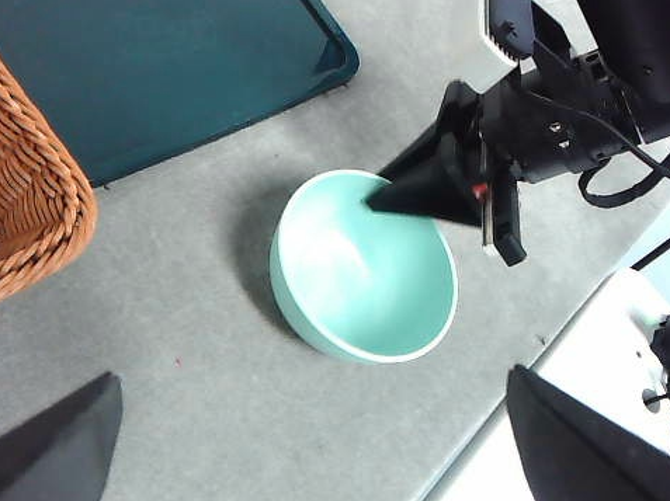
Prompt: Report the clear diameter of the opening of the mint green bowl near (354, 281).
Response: About 113 mm

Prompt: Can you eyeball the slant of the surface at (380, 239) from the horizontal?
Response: About 74 deg

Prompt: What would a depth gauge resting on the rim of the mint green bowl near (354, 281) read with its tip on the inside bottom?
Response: About 53 mm

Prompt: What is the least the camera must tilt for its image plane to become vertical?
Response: About 52 deg

